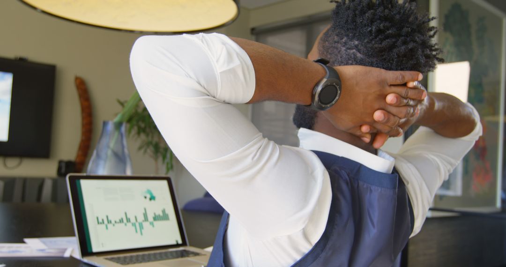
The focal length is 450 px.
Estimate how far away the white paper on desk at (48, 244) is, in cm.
115.5
